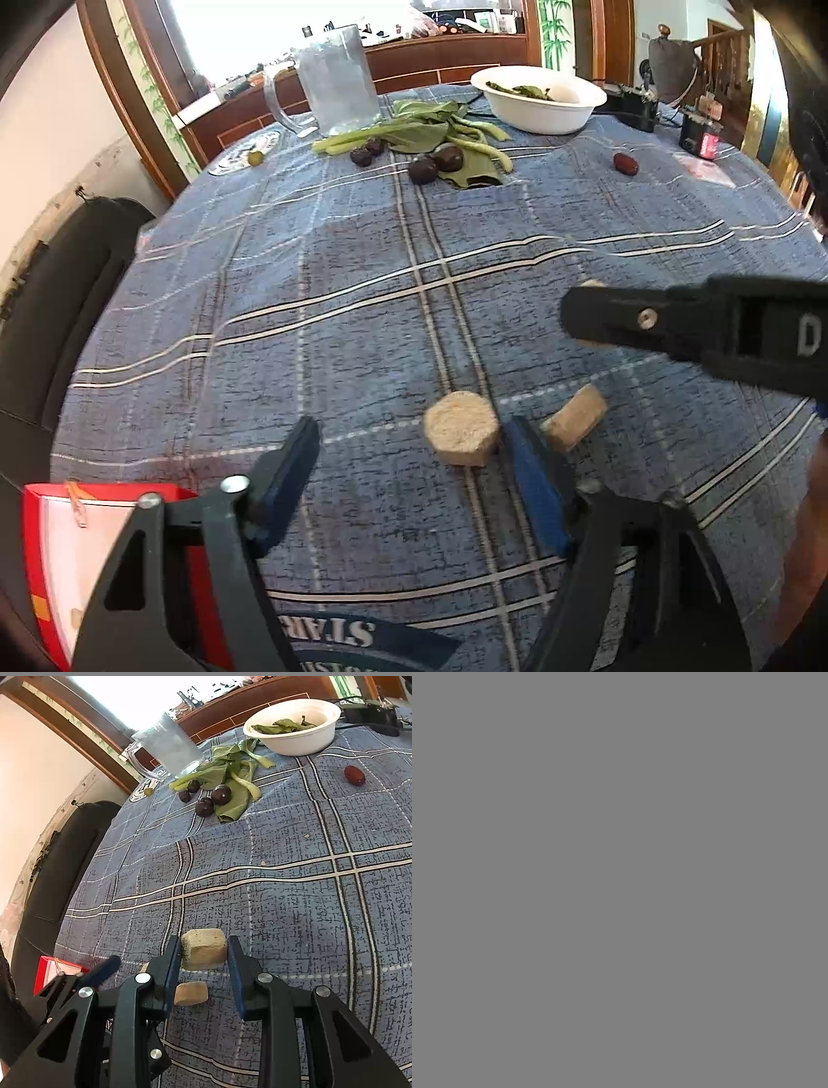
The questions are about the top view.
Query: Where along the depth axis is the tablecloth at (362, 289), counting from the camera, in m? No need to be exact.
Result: 0.17 m.
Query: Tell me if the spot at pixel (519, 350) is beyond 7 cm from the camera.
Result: Yep.
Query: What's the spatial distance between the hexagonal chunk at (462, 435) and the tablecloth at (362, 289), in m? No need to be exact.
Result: 0.10 m.
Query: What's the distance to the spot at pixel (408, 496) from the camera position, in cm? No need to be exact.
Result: 11 cm.
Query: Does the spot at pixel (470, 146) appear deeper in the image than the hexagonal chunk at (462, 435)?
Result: Yep.
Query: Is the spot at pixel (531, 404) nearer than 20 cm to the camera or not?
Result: Yep.
